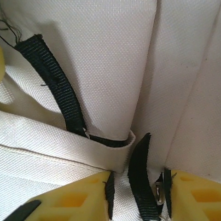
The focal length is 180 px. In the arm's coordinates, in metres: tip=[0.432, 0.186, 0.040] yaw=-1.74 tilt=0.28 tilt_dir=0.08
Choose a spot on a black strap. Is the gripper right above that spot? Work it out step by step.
Black strap: pixel (140, 175)
Spot straight below the gripper: (139, 178)
Gap right in the picture ~ 0.001 m
Gap up in the picture ~ 0.002 m
Picture right, in the arm's axes = (cos(yaw), sin(yaw)) = (cos(-1.74), sin(-1.74)) = (-0.168, -0.986)
Picture up, in the arm's axes = (-sin(yaw), cos(yaw)) = (0.986, -0.168)
Move = gap right * picture right + gap up * picture up = 0.001 * (-0.168, -0.986) + 0.002 * (0.986, -0.168) = (0.002, -0.001) m
Goal = tip + move = (0.432, 0.186) + (0.002, -0.001) = (0.434, 0.185) m
Length of the move = sqrt(0.002**2 + (-0.001)**2) = 0.002 m
Lined up (within 0.02 m)? 0.002 < 0.02, so yes
